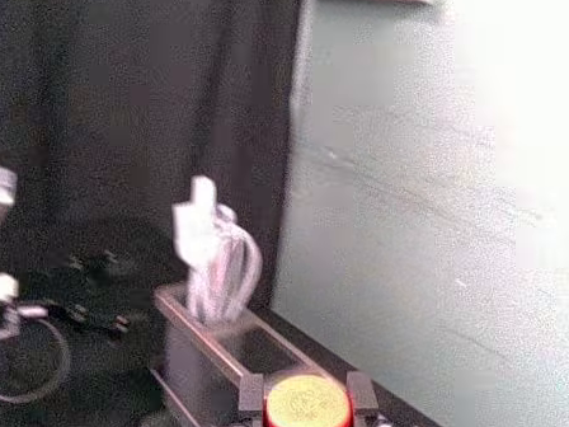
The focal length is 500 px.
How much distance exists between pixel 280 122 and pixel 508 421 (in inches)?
26.97

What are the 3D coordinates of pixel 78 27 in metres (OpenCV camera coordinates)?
(-0.345, -0.312, 0.820)

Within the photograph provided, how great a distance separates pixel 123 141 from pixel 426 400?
0.751 metres

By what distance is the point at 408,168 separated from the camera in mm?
895

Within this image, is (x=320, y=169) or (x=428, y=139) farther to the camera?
(x=320, y=169)

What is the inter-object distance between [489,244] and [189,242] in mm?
567

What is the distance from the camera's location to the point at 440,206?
0.863 m

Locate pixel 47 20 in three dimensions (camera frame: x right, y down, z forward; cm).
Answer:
(-38.2, -31.1, 78.8)

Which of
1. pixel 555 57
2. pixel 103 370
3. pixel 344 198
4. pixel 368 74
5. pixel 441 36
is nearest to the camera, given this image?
pixel 103 370

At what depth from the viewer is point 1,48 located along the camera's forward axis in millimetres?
756

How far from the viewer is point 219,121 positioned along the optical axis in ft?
3.346

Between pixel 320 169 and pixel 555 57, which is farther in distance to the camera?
pixel 320 169

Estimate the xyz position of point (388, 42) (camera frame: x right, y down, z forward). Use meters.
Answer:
(0.183, -0.303, 0.885)

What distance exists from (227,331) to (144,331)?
11.50 inches

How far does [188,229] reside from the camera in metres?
0.419

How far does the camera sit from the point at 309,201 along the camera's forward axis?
1.078 m

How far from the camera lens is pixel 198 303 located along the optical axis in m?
0.441

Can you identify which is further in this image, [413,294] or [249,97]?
[249,97]

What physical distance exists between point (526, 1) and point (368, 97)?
0.982 feet

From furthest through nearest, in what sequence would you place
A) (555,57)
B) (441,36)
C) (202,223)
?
1. (441,36)
2. (555,57)
3. (202,223)

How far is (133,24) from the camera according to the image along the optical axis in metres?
0.865

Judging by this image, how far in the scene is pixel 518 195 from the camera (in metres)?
0.768

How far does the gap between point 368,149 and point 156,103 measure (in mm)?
412
